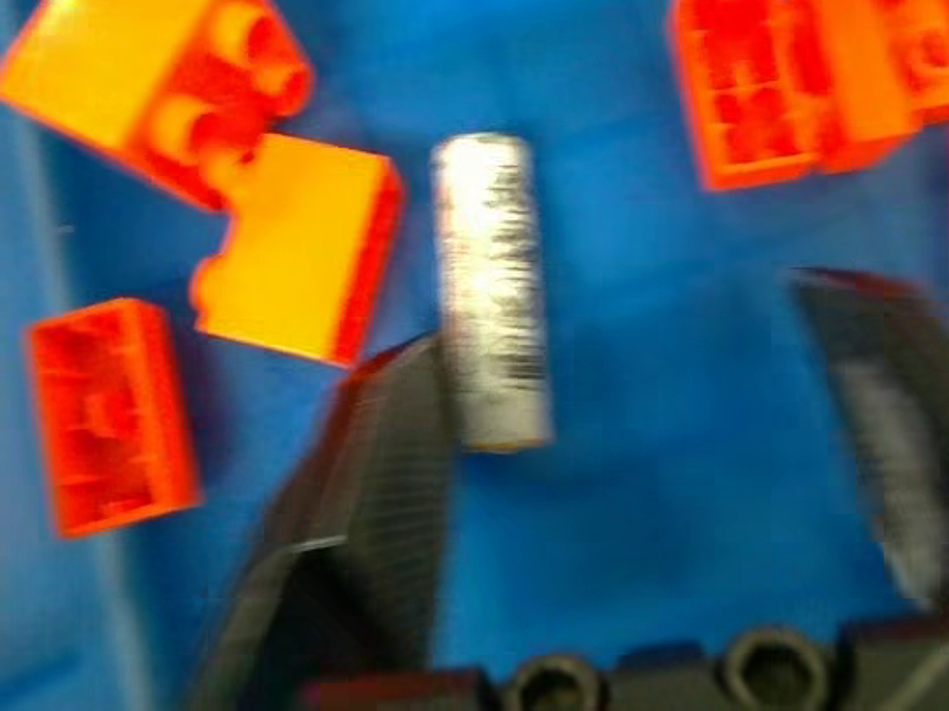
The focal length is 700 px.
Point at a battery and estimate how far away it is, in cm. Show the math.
Pixel: (493, 315)
Opposite edges: (480, 135), (502, 451)
Size in pixels = sqrt((502 - 480)^2 + (451 - 135)^2) = 317 px
Physical size: about 4.9 cm
Depth = focal length * physical size / size in pixels = 700 * 4.9 / 317 = 10.8 cm
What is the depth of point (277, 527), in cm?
6.7
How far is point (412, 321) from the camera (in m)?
0.114
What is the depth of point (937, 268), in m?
0.112
